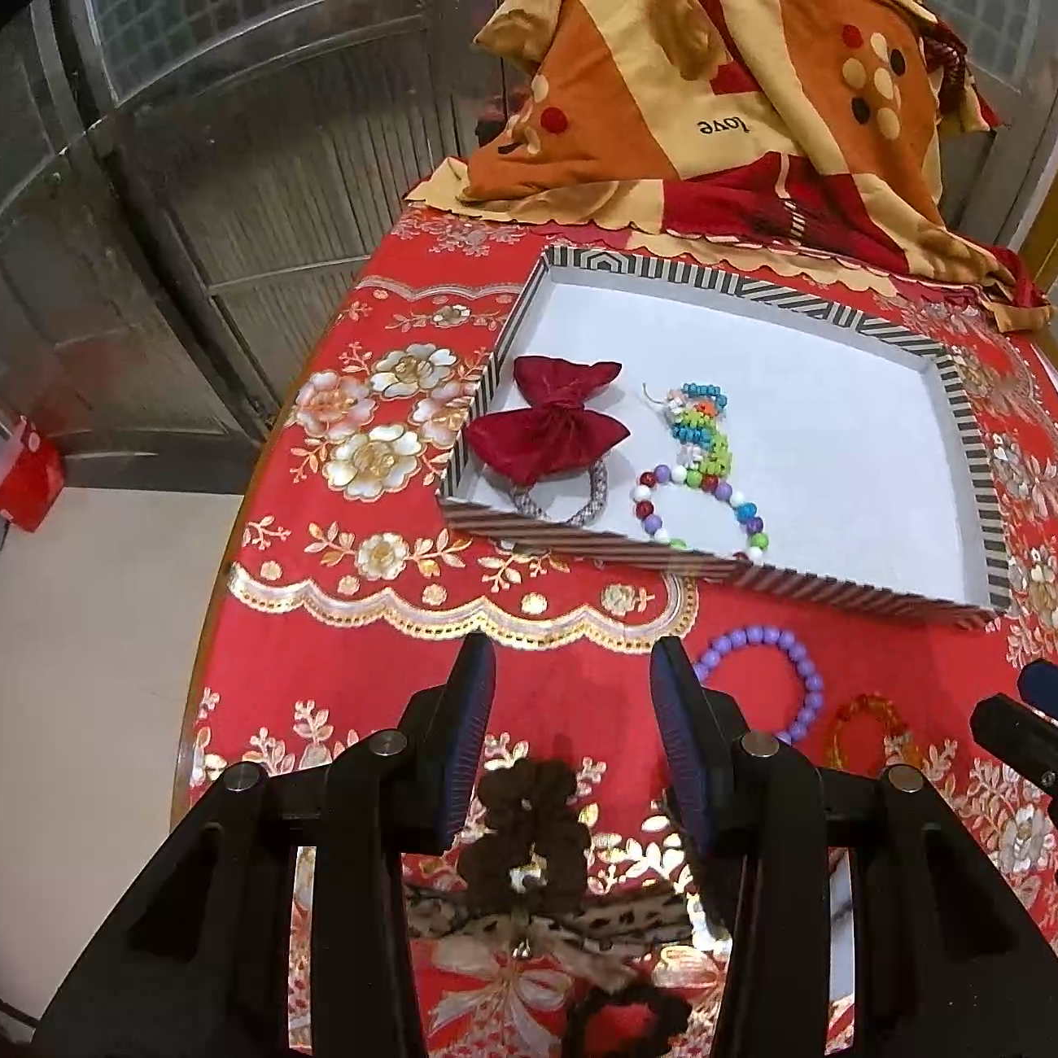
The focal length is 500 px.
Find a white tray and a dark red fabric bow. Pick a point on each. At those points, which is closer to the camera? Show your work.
White tray: at (850, 424), depth ≈ 30.0 cm
Dark red fabric bow: at (556, 435), depth ≈ 25.7 cm
Comparison: 25.7 < 30.0
Closer: dark red fabric bow
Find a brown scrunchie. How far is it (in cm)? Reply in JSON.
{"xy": [528, 813], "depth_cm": 18.9}
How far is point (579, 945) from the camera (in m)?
0.16
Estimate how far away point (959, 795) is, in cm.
19.2
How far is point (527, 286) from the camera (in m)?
0.31
